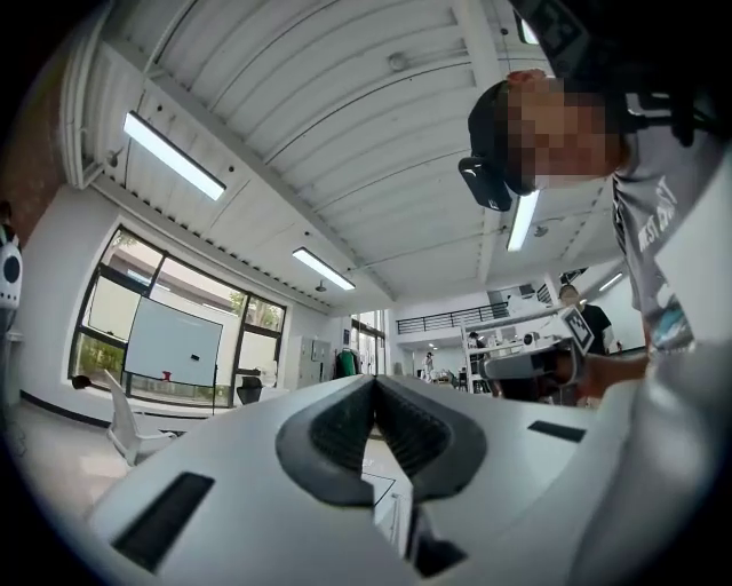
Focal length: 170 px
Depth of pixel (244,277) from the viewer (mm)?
2749 mm.
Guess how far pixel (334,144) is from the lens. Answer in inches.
47 in.
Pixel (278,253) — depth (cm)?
252 cm.
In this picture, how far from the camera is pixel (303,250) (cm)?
192 cm.
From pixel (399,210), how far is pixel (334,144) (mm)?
982 mm.
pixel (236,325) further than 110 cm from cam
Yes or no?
Yes.
